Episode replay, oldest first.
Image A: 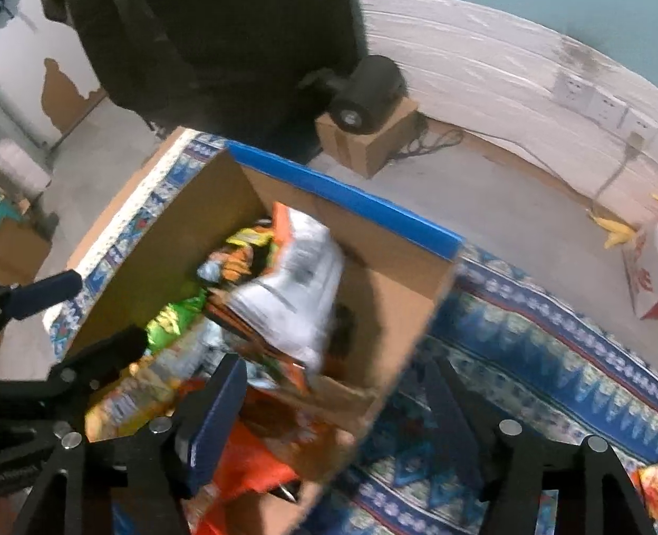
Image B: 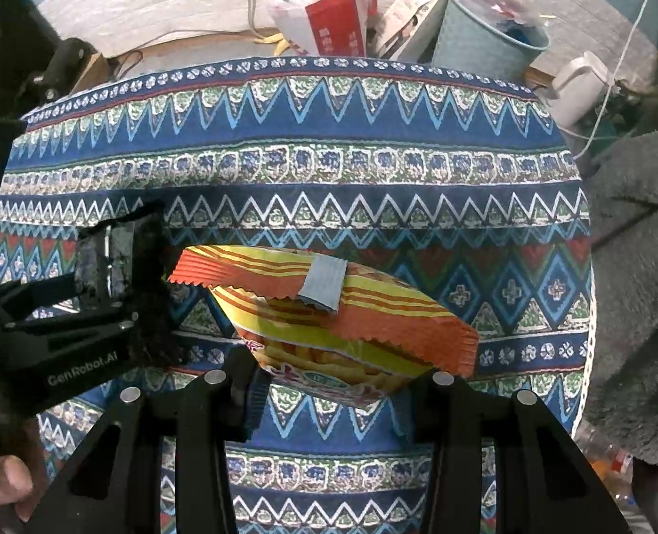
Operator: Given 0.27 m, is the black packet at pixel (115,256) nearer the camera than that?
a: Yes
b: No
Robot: a
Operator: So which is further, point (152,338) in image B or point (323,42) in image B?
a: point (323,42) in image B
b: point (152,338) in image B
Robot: a
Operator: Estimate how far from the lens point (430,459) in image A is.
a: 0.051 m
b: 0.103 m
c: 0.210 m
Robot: c
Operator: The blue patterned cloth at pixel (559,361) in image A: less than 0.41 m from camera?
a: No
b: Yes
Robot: b
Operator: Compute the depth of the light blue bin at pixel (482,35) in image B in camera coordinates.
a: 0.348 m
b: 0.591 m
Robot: a
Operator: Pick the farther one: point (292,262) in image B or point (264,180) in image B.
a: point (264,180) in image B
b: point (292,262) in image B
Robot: a
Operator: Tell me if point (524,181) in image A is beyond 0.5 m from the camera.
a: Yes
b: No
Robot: a
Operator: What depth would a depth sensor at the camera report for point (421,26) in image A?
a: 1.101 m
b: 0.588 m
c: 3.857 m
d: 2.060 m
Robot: b
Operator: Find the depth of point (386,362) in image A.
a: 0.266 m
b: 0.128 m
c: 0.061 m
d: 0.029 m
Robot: a
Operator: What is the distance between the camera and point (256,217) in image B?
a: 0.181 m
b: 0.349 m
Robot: a
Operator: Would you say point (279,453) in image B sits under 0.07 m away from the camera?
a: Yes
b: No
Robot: b
